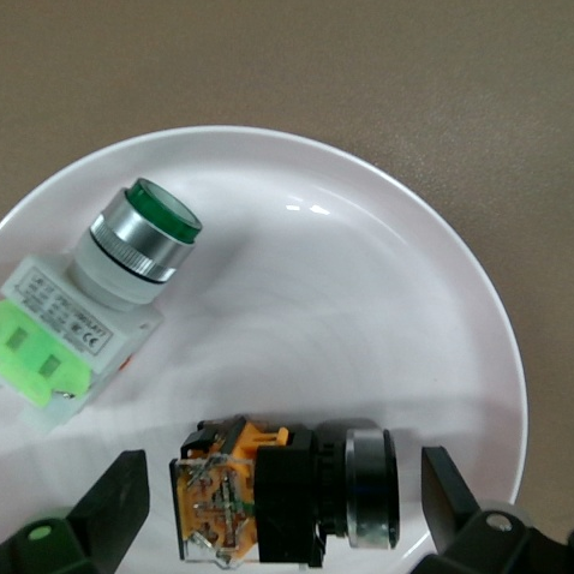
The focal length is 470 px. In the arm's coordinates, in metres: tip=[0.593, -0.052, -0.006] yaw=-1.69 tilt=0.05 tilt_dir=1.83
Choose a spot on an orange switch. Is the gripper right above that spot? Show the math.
Orange switch: pixel (276, 489)
Going straight down, the gripper lands at: (284, 456)
Offset right in the image ≈ 0.000 m
Offset up in the image ≈ 0.005 m (measured parallel to the ground, though from here the point appears below the landing spot)
Image right, in the arm's axes = (cos(yaw), sin(yaw)) = (cos(-1.69), sin(-1.69)) = (-0.119, -0.993)
Image up, in the arm's axes = (-sin(yaw), cos(yaw)) = (0.993, -0.119)
Move = offset right × image right + offset up × image up = 0.000 × (-0.119, -0.993) + 0.005 × (0.993, -0.119) = (0.005, -0.001) m
Target = tip + move = (0.593, -0.052) + (0.005, -0.001) = (0.598, -0.053) m
Length of the move = √(0.005² + (-0.001)²) = 0.005 m
Lined up (within 0.02 m)? 0.005 < 0.02, so yes
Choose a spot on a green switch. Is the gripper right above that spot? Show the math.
Green switch: pixel (77, 310)
Going straight down, the gripper lands at: (284, 456)
Offset right in the image ≈ -0.053 m
Offset up in the image ≈ 0.059 m
Image right, in the arm's axes = (cos(yaw), sin(yaw)) = (cos(-1.69), sin(-1.69)) = (-0.119, -0.993)
Image up, in the arm's axes = (-sin(yaw), cos(yaw)) = (0.993, -0.119)
Move = offset right × image right + offset up × image up = -0.053 × (-0.119, -0.993) + 0.059 × (0.993, -0.119) = (0.065, 0.046) m
Target = tip + move = (0.593, -0.052) + (0.065, 0.046) = (0.658, -0.006) m
Length of the move = √(0.065² + 0.046²) = 0.080 m
Lined up (within 0.02 m)? 0.080 ≥ 0.02, so no
